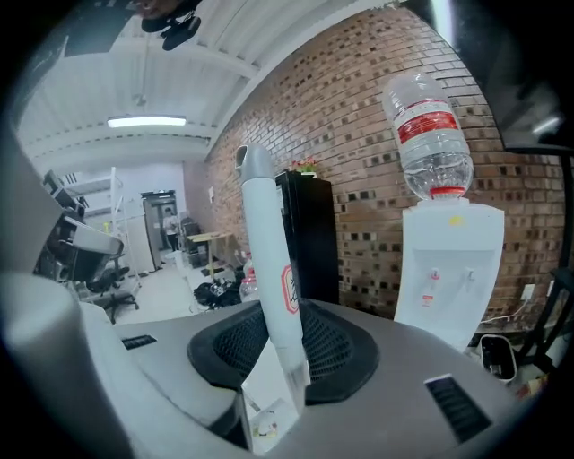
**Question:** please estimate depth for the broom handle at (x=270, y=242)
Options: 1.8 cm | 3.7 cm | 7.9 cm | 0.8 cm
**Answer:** 7.9 cm

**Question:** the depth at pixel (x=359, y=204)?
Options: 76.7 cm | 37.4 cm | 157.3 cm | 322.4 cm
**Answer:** 76.7 cm

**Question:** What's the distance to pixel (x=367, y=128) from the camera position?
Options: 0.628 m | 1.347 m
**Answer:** 0.628 m

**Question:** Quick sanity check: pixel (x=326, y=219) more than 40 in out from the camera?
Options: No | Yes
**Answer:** No

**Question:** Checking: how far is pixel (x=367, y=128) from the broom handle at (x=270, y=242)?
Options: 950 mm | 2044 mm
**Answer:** 950 mm

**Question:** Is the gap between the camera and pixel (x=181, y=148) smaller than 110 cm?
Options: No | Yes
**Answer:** No

